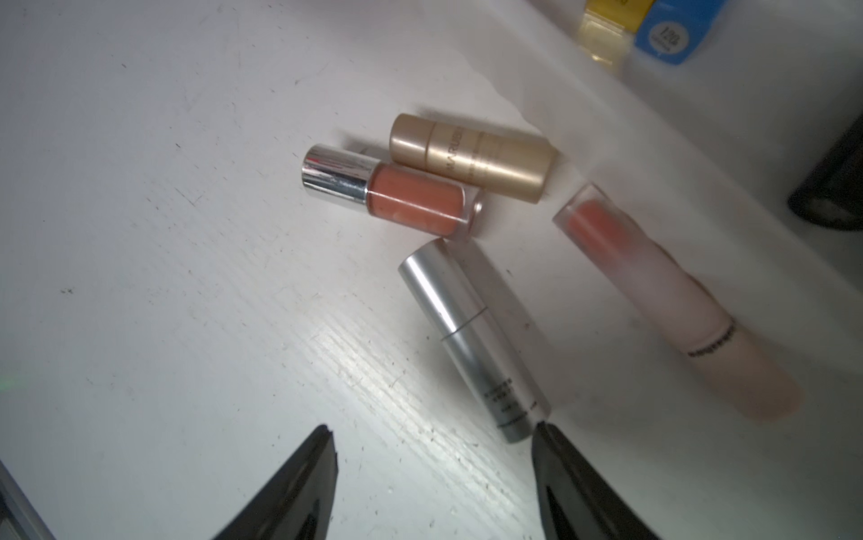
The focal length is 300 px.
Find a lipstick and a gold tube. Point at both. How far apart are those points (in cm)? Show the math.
Lipstick: at (663, 291), depth ≈ 10.7 cm
Gold tube: at (501, 164), depth ≈ 11.5 cm
Difference in the image plane ≈ 7.1 cm
Depth difference = 11.5 − 10.7 = 0.8 cm
Distance = √(difference in the image plane² + depth difference²) = √(7.1² + 0.8²) = 7.1 cm
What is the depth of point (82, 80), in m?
0.184
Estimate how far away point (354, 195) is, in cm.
12.7
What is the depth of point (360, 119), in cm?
14.3
